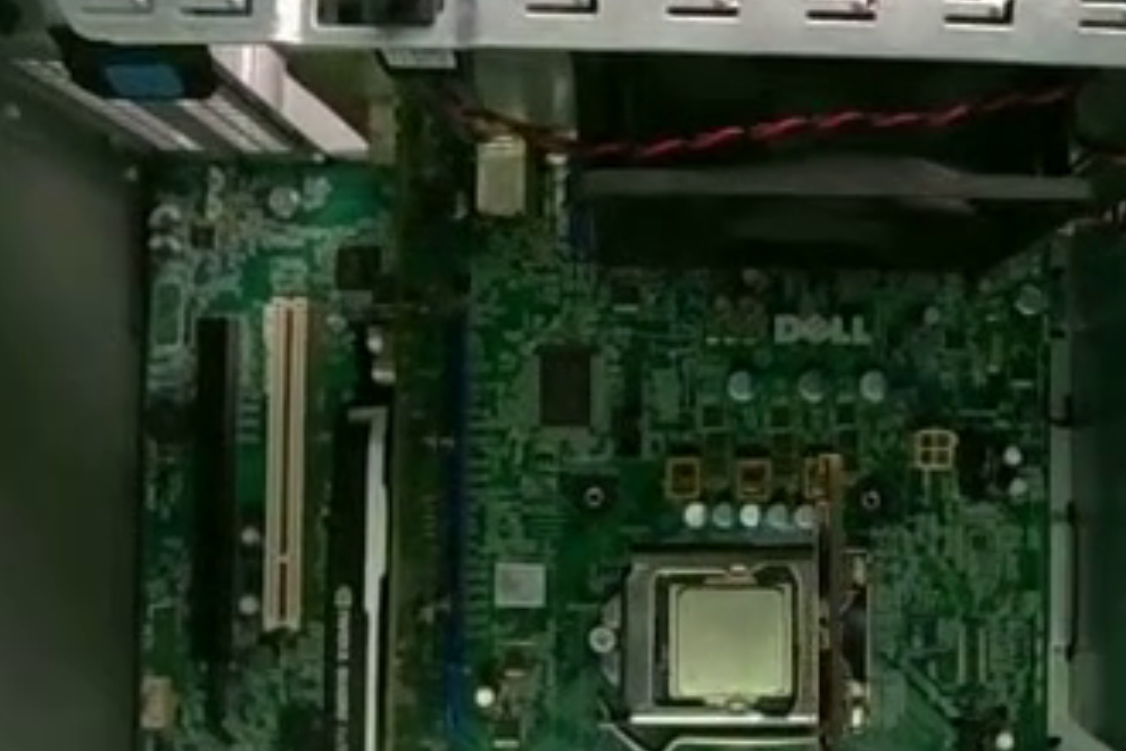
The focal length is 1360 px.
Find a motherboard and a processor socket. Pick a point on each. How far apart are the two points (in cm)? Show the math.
Motherboard: pixel (496, 612), depth ~ 36.3 cm
Processor socket: pixel (725, 622), depth ~ 36.1 cm
Difference in the image plane ~ 6.1 cm
Depth difference = 36.3 - 36.1 = 0.2 cm
Straight-line distance = sqrt(difference in the image plane**2 + depth difference**2) = sqrt(6.1**2 + 0.2**2) = 6.1 cm
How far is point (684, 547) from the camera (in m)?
0.365
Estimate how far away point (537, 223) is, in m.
0.367
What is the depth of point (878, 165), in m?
0.227
